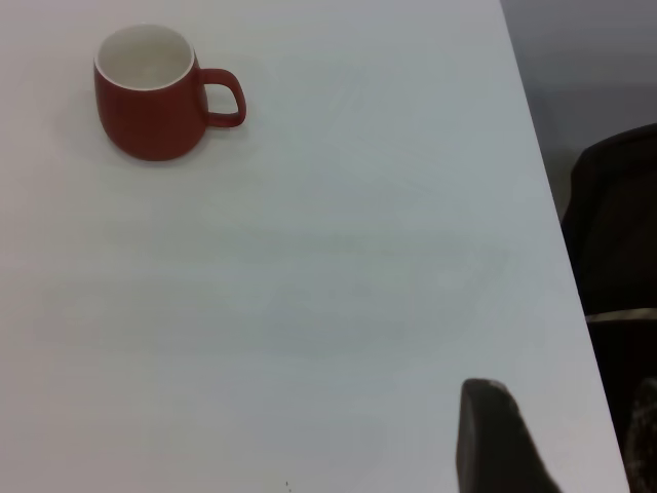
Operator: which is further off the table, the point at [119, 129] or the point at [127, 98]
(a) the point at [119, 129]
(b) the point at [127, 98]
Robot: (b)
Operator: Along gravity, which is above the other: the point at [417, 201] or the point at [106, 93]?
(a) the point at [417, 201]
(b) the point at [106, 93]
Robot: (b)
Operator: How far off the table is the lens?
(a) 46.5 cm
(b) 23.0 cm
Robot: (a)
